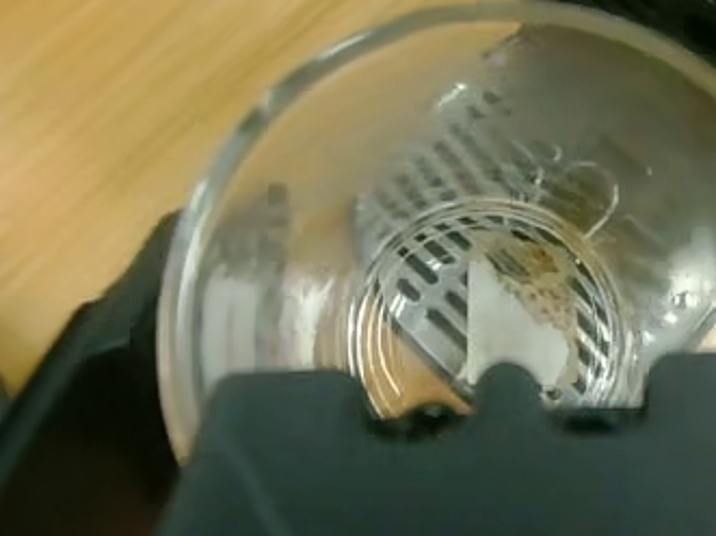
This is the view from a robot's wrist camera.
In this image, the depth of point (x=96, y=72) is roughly 19.6 cm.
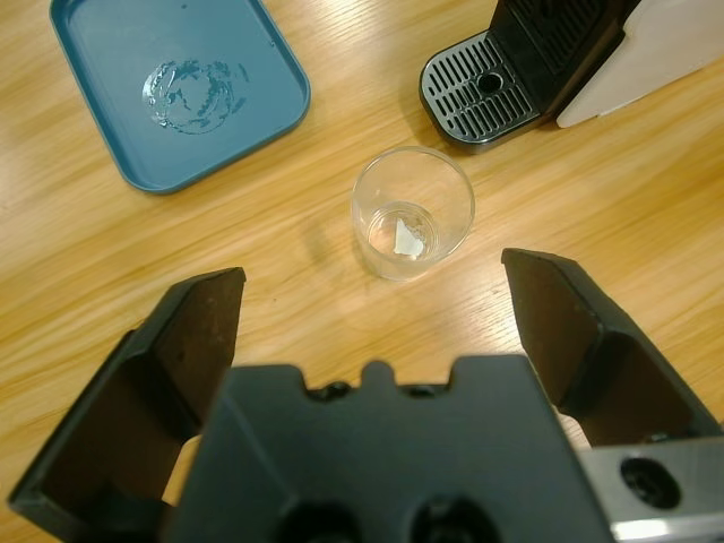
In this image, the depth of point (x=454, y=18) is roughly 29.6 cm.
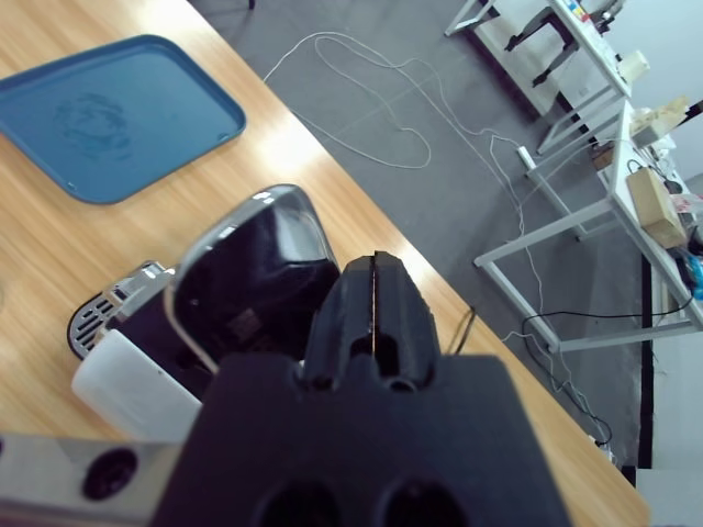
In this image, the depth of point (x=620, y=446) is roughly 200.1 cm.
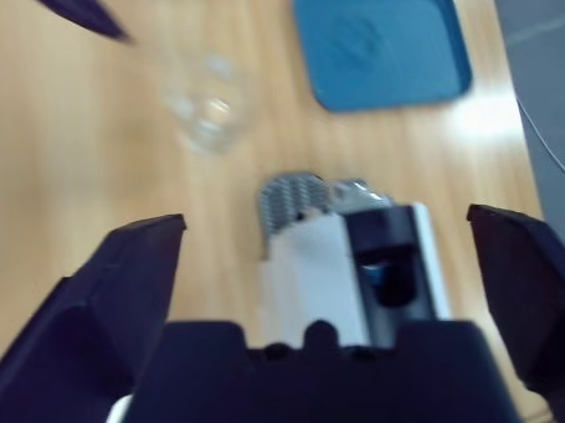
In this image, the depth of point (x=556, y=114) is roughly 152.3 cm.
